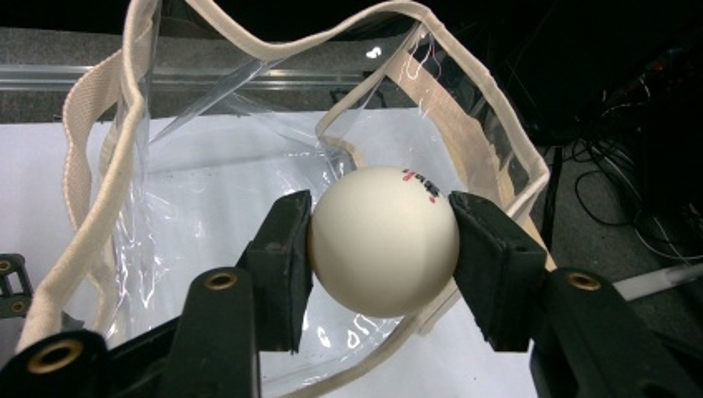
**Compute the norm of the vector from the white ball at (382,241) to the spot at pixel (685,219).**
194 cm.

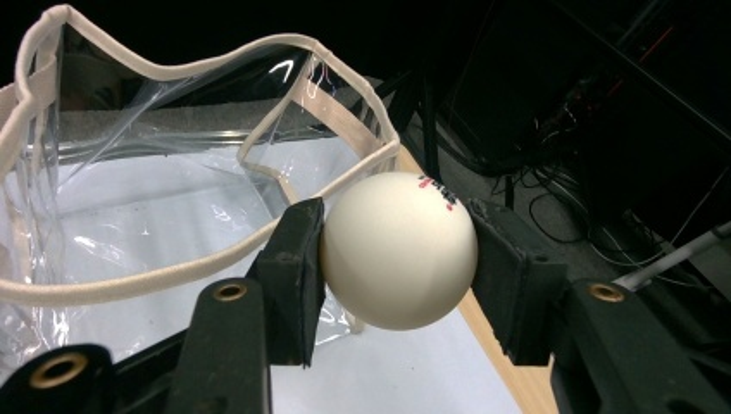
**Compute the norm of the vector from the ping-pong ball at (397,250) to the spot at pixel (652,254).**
187 cm.

